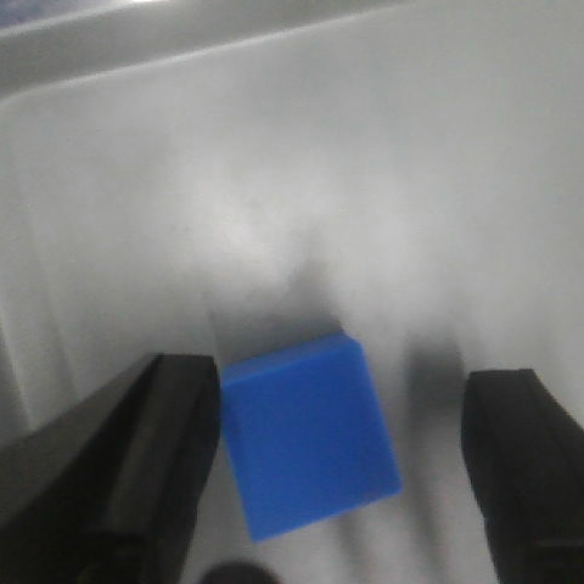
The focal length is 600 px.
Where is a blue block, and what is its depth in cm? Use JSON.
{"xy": [304, 432], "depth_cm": 13.8}
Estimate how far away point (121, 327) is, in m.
0.17
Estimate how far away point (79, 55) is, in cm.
16.7
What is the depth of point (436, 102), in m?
0.19
